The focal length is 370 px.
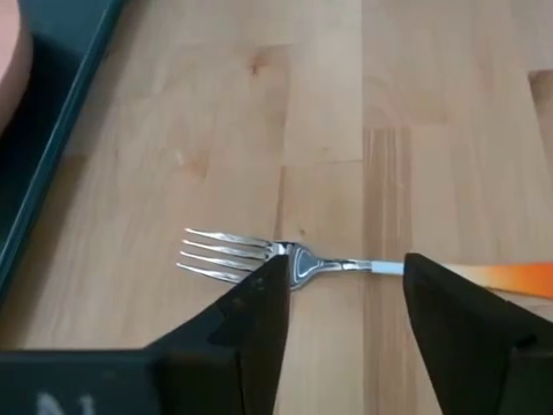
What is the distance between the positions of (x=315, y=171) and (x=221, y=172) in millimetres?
59

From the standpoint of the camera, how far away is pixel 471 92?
0.206m

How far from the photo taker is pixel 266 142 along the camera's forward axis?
233 millimetres

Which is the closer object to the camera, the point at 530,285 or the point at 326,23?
the point at 530,285

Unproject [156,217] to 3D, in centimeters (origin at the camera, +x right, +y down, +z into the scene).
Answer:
(-7.2, 0.6, 23.4)

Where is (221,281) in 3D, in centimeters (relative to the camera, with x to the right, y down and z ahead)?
(-2.9, 4.0, 20.2)

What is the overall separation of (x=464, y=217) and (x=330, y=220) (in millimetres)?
68

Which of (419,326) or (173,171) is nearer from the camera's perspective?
(419,326)

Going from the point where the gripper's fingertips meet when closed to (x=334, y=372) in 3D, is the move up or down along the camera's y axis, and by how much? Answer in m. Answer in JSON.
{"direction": "down", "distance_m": 0.055}

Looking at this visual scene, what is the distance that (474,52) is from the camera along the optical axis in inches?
8.56

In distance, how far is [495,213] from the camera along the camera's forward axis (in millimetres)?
174

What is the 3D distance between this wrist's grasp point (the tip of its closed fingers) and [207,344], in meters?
0.057

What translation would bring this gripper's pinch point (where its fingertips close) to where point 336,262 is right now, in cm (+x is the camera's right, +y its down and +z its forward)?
(1.0, 0.7, 7.8)

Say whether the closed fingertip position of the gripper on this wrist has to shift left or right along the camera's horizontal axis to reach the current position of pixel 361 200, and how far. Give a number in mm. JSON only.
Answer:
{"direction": "right", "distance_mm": 25}

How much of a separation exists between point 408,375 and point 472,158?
115 millimetres

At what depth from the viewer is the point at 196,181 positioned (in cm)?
23.6

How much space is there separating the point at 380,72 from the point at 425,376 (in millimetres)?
176

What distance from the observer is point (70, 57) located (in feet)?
1.056

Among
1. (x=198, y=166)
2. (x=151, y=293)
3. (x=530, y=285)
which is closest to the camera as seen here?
(x=530, y=285)

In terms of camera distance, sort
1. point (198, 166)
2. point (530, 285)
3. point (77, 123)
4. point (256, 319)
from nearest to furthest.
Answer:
1. point (256, 319)
2. point (530, 285)
3. point (198, 166)
4. point (77, 123)

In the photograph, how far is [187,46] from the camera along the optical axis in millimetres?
294

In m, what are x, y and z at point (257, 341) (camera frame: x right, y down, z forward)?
(-0.003, 0.025, 0.070)

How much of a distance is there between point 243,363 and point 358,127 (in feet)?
0.592

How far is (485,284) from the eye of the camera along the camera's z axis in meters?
0.161

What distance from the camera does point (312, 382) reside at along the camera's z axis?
6.61 inches

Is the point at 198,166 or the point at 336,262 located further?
the point at 198,166

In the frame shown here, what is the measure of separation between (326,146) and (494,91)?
0.101 metres
